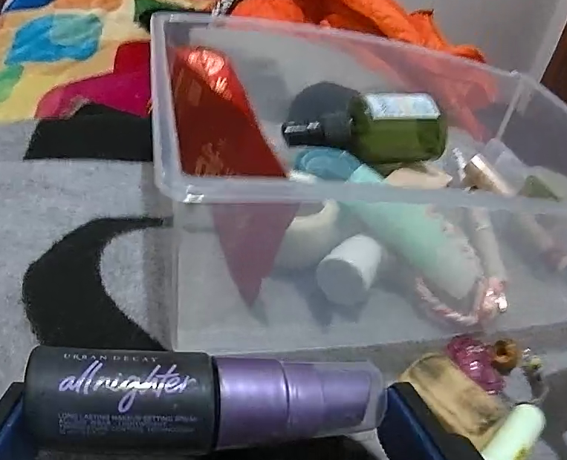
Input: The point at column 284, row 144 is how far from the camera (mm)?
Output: The depth is 268 millimeters.
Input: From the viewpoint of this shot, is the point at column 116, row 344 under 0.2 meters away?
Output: Yep
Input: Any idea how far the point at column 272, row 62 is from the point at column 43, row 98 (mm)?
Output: They're about 313 millimeters apart.
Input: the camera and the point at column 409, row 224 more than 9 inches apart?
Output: Nope
